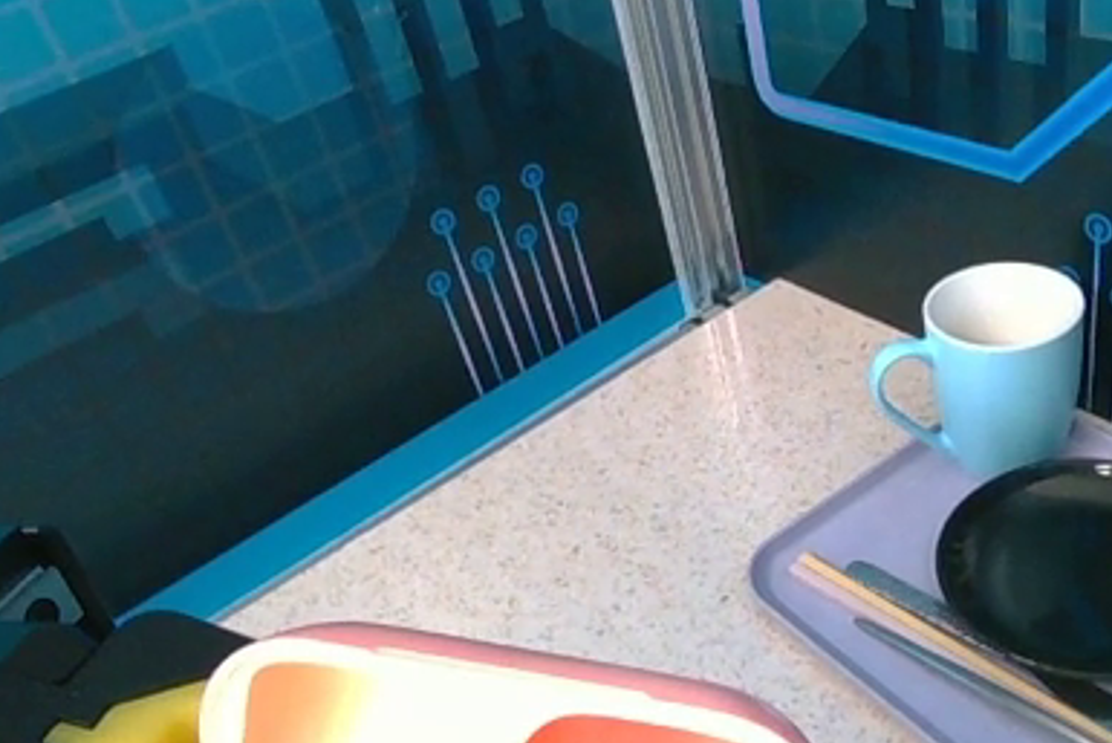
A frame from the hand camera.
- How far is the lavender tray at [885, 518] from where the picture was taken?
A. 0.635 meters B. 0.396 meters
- A
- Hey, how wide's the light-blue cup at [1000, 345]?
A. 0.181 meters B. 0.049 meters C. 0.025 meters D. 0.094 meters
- D
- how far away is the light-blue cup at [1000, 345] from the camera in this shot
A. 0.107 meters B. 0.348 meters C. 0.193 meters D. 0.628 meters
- D
